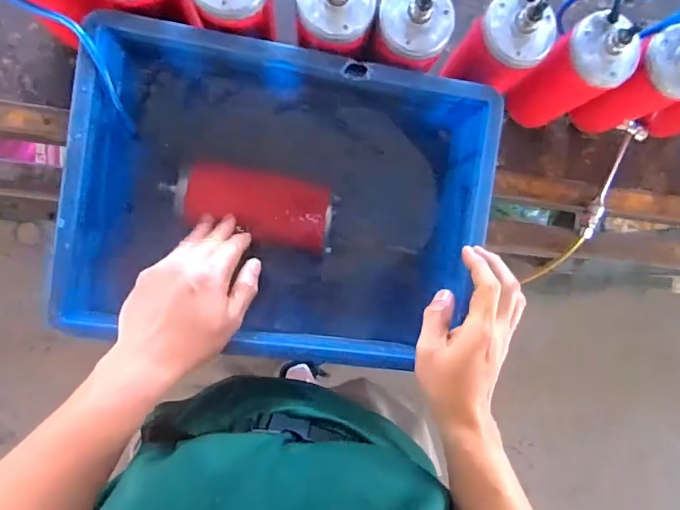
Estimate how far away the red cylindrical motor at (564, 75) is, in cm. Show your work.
Endpoints: (517, 123), (632, 23)
True size ≈ 17.8 cm
Apparent size = sqrt((632 - 517)^2 + (123 - 23)^2) = 152 px
Focal length ≈ 480 px
Distance = focal length * true size / apparent size = 480 * 17.8 / 152 = 56.2 cm
